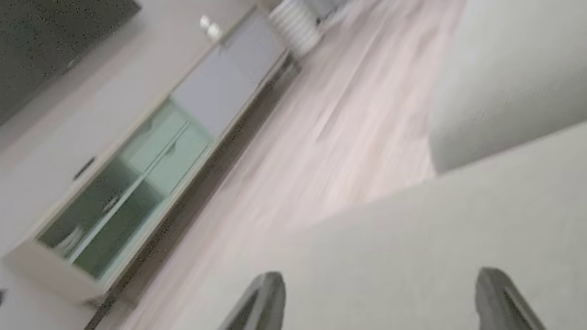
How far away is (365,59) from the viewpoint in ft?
8.33

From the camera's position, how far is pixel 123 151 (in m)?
2.40

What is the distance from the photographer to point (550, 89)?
1.822 feet

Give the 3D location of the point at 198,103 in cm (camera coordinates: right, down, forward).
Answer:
(-49.7, -31.7, 276.2)

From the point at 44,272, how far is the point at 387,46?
1899 mm

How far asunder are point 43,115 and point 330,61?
155.1cm

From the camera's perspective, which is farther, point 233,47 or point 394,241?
point 233,47

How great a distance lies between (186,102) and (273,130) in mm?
466

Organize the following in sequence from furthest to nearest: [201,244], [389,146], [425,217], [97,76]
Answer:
1. [97,76]
2. [201,244]
3. [389,146]
4. [425,217]

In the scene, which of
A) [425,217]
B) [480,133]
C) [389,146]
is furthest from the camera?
[389,146]

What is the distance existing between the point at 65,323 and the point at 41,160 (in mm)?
788

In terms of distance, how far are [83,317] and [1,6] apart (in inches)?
59.13

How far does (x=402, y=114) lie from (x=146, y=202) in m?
1.41

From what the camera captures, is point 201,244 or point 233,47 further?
point 233,47

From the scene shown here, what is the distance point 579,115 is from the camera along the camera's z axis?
535 mm

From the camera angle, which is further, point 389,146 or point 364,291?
point 389,146

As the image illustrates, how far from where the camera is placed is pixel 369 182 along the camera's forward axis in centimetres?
147.8

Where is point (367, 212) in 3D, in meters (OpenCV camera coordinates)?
(0.087, 0.054, 0.552)

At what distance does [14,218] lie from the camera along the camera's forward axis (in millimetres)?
2333

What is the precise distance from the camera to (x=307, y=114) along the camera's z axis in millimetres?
2535

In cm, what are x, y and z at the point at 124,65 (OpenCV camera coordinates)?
(-92.4, -53.6, 297.3)

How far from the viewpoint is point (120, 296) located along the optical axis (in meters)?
2.37

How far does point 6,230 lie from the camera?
2297 mm
